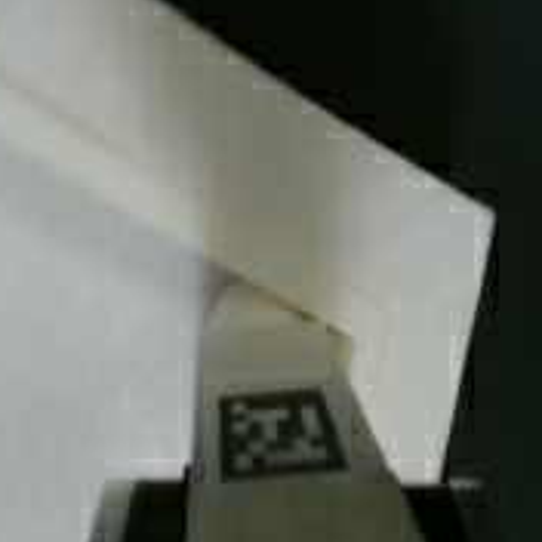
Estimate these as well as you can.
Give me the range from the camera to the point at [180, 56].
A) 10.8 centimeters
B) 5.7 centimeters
A
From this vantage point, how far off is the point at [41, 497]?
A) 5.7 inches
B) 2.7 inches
A
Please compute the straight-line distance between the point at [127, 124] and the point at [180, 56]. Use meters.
0.015 meters
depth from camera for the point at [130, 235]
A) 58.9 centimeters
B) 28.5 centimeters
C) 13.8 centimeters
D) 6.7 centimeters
C
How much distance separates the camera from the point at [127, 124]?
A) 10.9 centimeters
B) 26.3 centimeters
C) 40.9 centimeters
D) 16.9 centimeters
A
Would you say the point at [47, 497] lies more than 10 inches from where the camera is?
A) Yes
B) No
B
